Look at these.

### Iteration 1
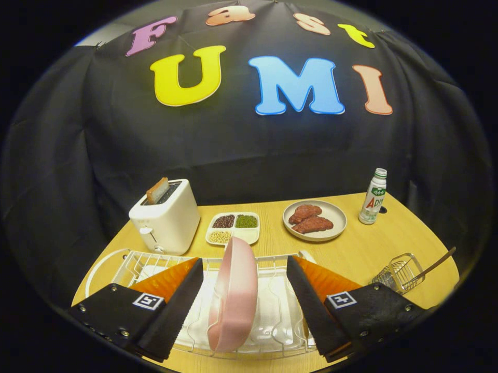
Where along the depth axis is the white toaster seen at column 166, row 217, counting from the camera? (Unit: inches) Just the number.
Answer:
13.3
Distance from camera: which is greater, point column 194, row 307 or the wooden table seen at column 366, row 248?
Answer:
wooden table seen at column 366, row 248

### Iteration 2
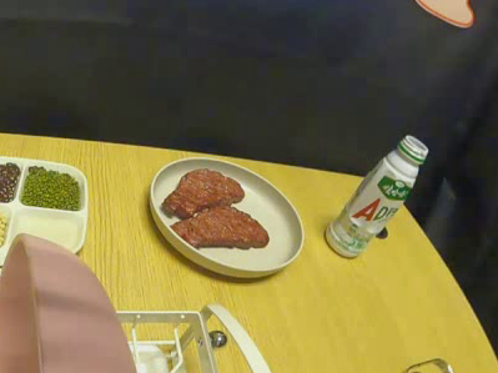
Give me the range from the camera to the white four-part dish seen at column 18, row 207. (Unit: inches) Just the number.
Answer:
14.7
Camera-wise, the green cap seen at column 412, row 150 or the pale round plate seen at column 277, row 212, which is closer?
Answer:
green cap
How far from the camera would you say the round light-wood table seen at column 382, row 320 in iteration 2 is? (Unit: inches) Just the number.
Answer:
19.2
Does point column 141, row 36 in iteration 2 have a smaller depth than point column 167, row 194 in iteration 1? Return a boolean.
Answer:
False
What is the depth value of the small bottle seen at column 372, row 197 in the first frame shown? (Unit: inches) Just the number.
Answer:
15.9
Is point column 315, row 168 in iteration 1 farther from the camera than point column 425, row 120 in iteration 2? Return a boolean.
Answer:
False
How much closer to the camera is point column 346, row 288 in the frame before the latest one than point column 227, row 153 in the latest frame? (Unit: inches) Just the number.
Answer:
25.6
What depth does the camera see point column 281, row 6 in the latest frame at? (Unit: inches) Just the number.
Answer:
22.9
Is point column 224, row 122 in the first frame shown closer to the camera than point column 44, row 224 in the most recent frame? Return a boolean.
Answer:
False
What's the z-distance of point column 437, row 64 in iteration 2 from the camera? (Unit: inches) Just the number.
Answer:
29.6
